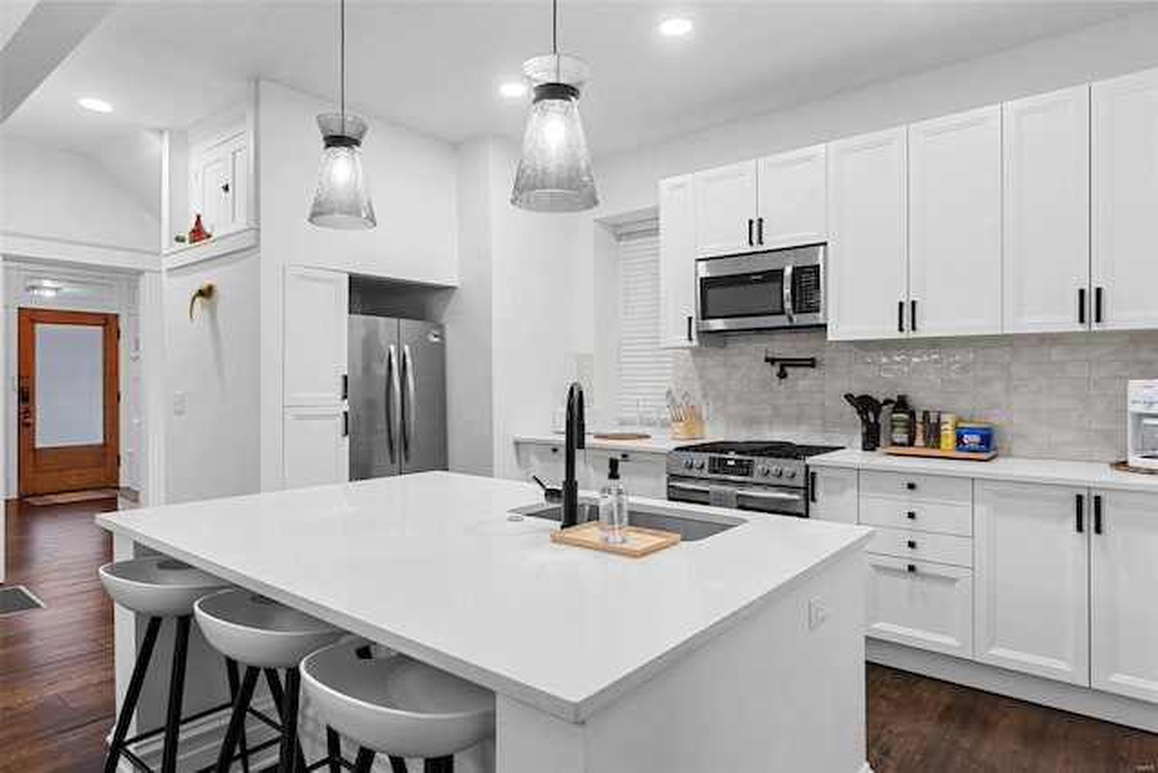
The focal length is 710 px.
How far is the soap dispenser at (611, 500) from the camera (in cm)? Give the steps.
Edge pixels: (613, 457), (613, 544)
Actual span ≈ 21.1 cm
Apparent span = 544 - 457 = 87 px
Distance from the camera = focal length · actual span / apparent span = 710 · 21.1 / 87 = 172.2 cm
